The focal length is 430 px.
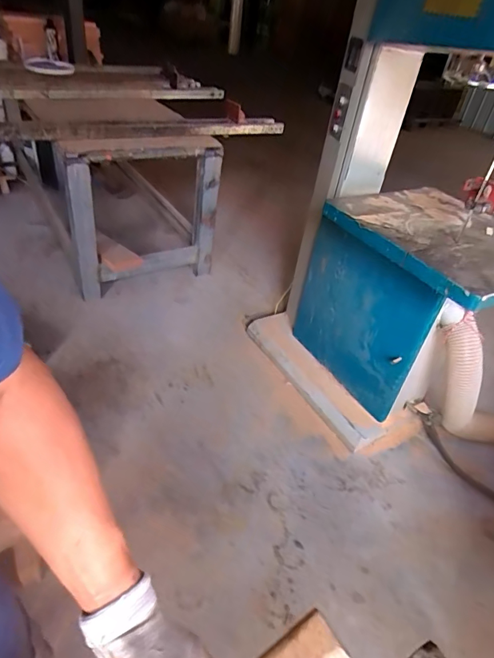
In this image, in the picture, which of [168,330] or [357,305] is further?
[168,330]

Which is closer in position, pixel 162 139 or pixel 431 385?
pixel 431 385

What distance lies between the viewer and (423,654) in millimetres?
464

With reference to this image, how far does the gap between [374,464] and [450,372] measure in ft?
1.445

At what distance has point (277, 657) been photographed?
0.390 metres

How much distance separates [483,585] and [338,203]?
1.305 meters

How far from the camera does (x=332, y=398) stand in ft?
5.937

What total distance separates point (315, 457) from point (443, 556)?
0.505 metres

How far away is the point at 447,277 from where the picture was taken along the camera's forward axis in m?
1.132

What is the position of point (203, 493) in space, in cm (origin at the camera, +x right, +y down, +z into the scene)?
(-14.8, 55.6, 145.4)

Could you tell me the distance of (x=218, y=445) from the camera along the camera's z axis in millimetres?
1632

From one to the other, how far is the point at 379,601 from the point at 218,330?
138.2 cm

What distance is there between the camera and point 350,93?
1.668m

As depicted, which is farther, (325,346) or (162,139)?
(162,139)

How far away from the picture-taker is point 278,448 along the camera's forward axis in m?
1.631

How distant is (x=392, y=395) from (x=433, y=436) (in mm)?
313

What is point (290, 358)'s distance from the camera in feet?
6.483

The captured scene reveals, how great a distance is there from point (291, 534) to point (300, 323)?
95.6 centimetres

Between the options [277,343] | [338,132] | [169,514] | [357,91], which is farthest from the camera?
[277,343]

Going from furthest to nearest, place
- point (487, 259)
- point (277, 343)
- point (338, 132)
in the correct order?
point (277, 343)
point (338, 132)
point (487, 259)

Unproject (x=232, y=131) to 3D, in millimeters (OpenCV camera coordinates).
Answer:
(-83, -1120, 2439)

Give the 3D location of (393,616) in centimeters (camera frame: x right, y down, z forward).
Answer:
(41.3, 81.2, 121.3)

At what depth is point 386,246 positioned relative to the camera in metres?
1.301
